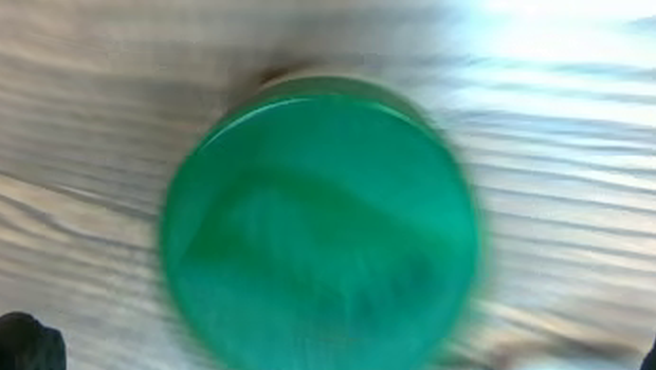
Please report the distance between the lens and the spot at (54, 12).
0.194 m
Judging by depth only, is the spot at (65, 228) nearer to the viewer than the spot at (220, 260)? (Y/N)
N
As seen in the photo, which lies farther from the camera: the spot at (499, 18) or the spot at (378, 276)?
the spot at (499, 18)
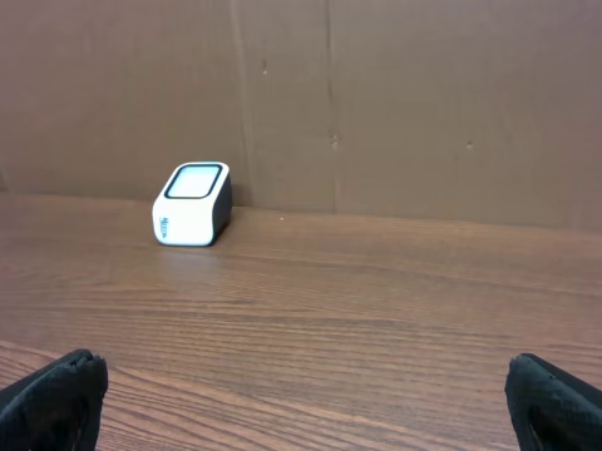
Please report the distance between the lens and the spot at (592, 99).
0.484 m
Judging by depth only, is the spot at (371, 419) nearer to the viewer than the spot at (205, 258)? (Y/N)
Y
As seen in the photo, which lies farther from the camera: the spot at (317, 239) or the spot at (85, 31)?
the spot at (85, 31)
